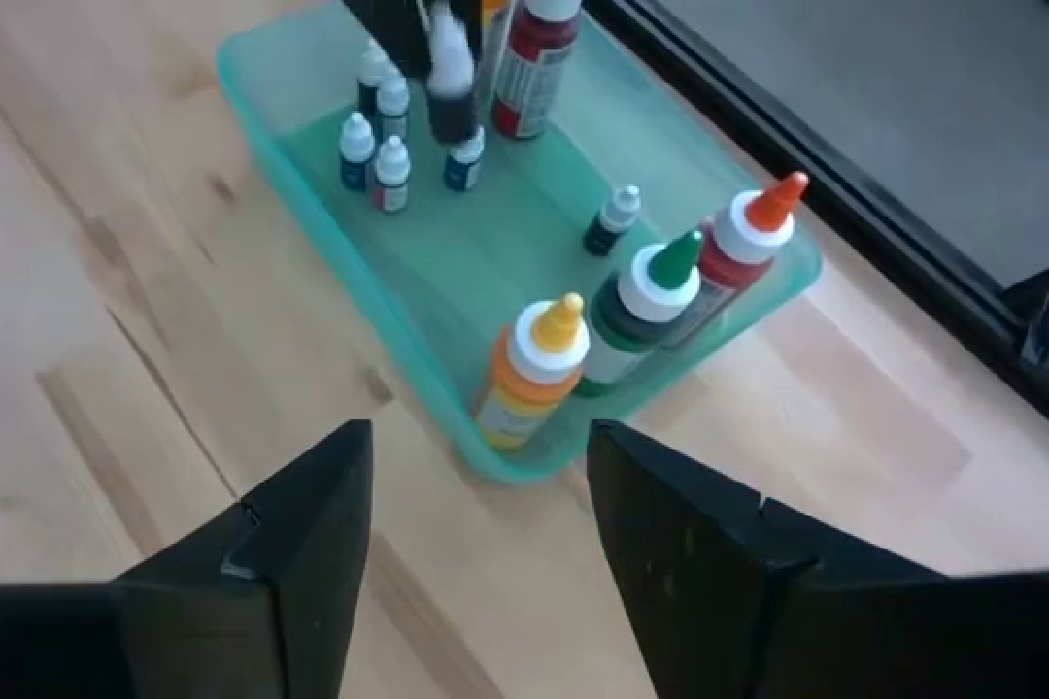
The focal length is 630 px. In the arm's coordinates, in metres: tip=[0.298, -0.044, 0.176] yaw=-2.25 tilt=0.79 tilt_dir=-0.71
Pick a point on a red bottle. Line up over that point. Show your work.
Red bottle: pixel (535, 76)
Where the gripper would land: (448, 567)
Gap right in the picture ≈ 0.045 m
Gap up in the picture ≈ 0.241 m
Picture right, in the arm's axes = (cos(yaw), sin(yaw)) = (cos(-2.25), sin(-2.25)) = (-0.628, -0.778)
Picture up, in the arm's axes = (-sin(yaw), cos(yaw)) = (0.778, -0.628)
Move = gap right × picture right + gap up × picture up = 0.045 × (-0.628, -0.778) + 0.241 × (0.778, -0.628) = (0.159, -0.186) m
Target = tip + move = (0.298, -0.044) + (0.159, -0.186) = (0.457, -0.230) m
Distance to move = √(0.159² + (-0.186)²) = 0.245 m
Lined up before moving (within 0.02 m)? 0.245 ≥ 0.02, so no
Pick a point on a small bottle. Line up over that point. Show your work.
Small bottle: pixel (620, 210)
Where the gripper would land: (448, 567)
Gap right in the picture ≈ 0.085 m
Gap up in the picture ≈ 0.165 m
Picture right, in the arm's axes = (cos(yaw), sin(yaw)) = (cos(-2.25), sin(-2.25)) = (-0.628, -0.778)
Picture up, in the arm's axes = (-sin(yaw), cos(yaw)) = (0.778, -0.628)
Move = gap right × picture right + gap up × picture up = 0.085 × (-0.628, -0.778) + 0.165 × (0.778, -0.628) = (0.075, -0.170) m
Target = tip + move = (0.298, -0.044) + (0.075, -0.170) = (0.373, -0.214) m
Distance to move = √(0.075² + (-0.170)²) = 0.186 m
Lined up before moving (within 0.02 m)? 0.186 ≥ 0.02, so no
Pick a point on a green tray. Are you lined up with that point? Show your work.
Green tray: pixel (443, 265)
Where the gripper would land: (448, 567)
Gap right in the picture ≈ -0.002 m
Gap up in the picture ≈ 0.152 m
Picture right, in the arm's axes = (cos(yaw), sin(yaw)) = (cos(-2.25), sin(-2.25)) = (-0.628, -0.778)
Picture up, in the arm's axes = (-sin(yaw), cos(yaw)) = (0.778, -0.628)
Move = gap right × picture right + gap up × picture up = -0.002 × (-0.628, -0.778) + 0.152 × (0.778, -0.628) = (0.120, -0.094) m
Target = tip + move = (0.298, -0.044) + (0.120, -0.094) = (0.418, -0.138) m
Distance to move = √(0.120² + (-0.094)²) = 0.152 m
Lined up (within 0.02 m)? 0.152 ≥ 0.02, so no
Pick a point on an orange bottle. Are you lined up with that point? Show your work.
Orange bottle: pixel (542, 342)
Where the gripper would land: (448, 567)
Gap right in the picture ≈ 0.027 m
Gap up in the picture ≈ 0.060 m
Picture right, in the arm's axes = (cos(yaw), sin(yaw)) = (cos(-2.25), sin(-2.25)) = (-0.628, -0.778)
Picture up, in the arm's axes = (-sin(yaw), cos(yaw)) = (0.778, -0.628)
Move = gap right × picture right + gap up × picture up = 0.027 × (-0.628, -0.778) + 0.060 × (0.778, -0.628) = (0.030, -0.059) m
Target = tip + move = (0.298, -0.044) + (0.030, -0.059) = (0.328, -0.103) m
Distance to move = √(0.030² + (-0.059)²) = 0.066 m
Lined up (within 0.02 m)? 0.066 ≥ 0.02, so no
